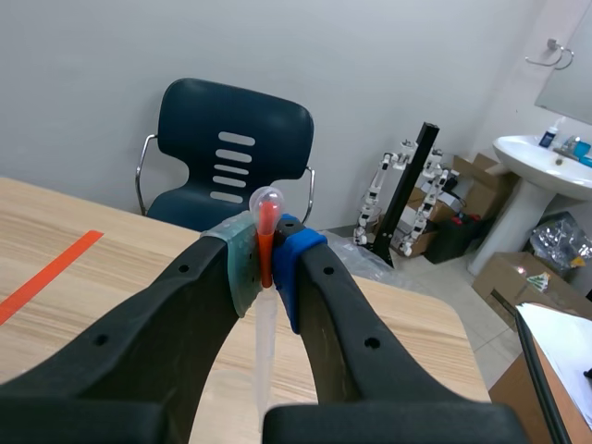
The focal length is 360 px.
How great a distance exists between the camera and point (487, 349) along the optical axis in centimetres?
161.2

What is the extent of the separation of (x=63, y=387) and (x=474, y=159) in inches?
96.79

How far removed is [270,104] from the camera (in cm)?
105.5

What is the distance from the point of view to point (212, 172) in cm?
116.4

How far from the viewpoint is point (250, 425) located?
328 mm

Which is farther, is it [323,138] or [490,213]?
[490,213]

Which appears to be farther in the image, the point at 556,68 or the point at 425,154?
the point at 556,68

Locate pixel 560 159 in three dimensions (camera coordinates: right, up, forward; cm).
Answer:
(135.6, 31.7, 187.5)

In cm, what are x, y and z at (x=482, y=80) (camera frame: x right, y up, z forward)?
(92.0, 71.2, 182.3)

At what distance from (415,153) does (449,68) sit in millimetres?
433

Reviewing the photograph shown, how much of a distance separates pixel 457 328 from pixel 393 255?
155.4 centimetres

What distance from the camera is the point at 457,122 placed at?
192.6 centimetres

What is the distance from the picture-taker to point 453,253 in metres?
2.129

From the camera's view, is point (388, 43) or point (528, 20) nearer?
point (388, 43)

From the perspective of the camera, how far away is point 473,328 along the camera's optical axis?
1.702 metres

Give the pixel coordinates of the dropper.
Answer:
[261,351]

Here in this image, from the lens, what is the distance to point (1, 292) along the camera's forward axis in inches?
14.80

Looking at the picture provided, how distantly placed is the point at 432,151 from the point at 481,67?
0.539m
